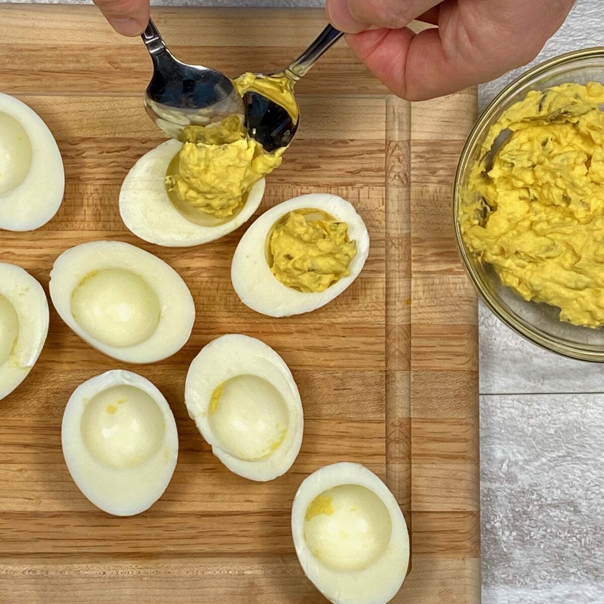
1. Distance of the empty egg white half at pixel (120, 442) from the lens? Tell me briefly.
Looks like 39.2cm.
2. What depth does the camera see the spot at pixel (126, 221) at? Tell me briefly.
About 39.8cm from the camera.
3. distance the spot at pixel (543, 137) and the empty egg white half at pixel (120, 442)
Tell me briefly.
About 19.9cm, straight-line.
